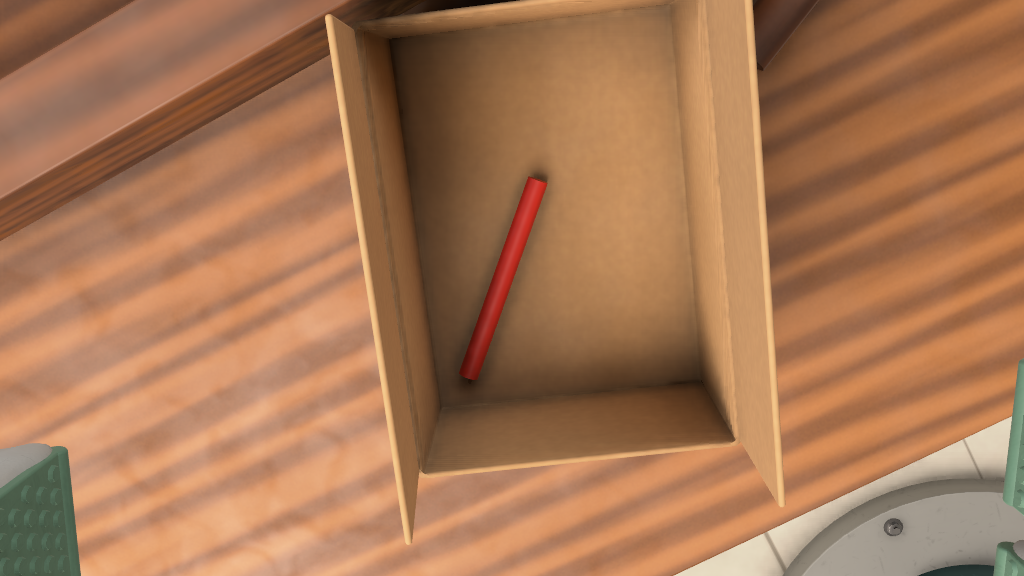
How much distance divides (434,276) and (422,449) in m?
0.112

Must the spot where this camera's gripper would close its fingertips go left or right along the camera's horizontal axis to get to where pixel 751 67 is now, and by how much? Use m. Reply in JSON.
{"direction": "right", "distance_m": 0.085}

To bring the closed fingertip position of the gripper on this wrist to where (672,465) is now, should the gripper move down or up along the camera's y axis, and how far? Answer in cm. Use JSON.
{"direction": "down", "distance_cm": 6.6}

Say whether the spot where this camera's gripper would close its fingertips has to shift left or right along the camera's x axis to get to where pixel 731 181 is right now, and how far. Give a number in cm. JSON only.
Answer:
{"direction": "right", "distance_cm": 9.0}

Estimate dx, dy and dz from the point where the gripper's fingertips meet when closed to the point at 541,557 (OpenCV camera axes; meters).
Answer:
(0.014, 0.125, 0.417)

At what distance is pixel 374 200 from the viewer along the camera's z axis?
0.421 metres

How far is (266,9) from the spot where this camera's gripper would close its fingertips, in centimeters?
30.6

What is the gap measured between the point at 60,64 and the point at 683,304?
13.44 inches

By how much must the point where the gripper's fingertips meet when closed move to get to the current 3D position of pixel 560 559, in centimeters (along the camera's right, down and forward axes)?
(2.6, 12.6, 41.7)

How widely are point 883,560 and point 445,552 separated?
0.930 m

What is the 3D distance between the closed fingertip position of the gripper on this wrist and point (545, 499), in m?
0.419

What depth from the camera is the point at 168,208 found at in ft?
1.799

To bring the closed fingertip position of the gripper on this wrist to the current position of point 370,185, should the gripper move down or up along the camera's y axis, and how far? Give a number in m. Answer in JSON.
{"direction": "up", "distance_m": 0.085}

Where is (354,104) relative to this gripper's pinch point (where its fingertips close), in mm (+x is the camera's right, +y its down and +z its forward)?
(-68, -116, 219)

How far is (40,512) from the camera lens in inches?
6.32

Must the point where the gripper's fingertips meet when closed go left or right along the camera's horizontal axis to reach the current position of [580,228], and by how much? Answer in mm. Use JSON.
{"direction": "right", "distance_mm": 35}

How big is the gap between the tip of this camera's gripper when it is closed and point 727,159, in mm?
277

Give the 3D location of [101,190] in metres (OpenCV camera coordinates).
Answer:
(-0.235, -0.056, 0.547)

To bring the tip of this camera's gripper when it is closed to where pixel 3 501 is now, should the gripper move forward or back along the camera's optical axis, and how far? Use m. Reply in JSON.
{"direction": "back", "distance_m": 0.021}

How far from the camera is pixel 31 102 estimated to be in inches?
16.48
